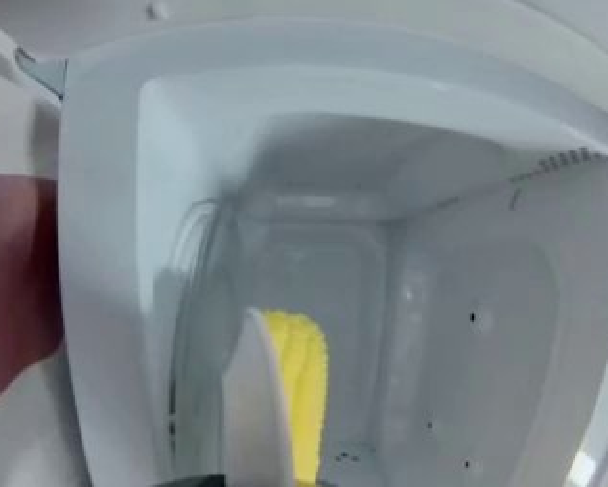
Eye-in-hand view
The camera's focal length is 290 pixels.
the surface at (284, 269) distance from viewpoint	0.346 meters
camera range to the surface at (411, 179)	0.232 meters
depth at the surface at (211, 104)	0.099 meters
